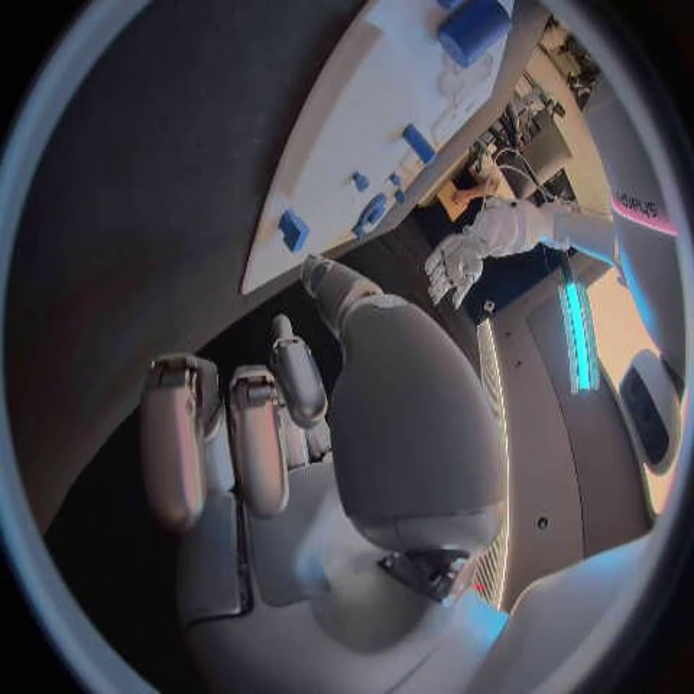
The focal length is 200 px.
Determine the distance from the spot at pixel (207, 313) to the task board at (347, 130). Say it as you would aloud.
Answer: Eighteen centimetres
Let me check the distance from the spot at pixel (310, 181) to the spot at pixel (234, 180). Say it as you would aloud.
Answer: Five centimetres
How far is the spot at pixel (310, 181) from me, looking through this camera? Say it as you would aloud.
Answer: Twelve centimetres
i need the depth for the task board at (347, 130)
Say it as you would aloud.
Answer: Ten centimetres
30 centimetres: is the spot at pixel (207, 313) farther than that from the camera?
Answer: No
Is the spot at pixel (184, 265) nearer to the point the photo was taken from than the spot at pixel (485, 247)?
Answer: Yes
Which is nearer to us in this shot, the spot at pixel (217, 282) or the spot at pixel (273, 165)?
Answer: The spot at pixel (273, 165)
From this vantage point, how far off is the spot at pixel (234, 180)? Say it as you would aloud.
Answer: Nine centimetres
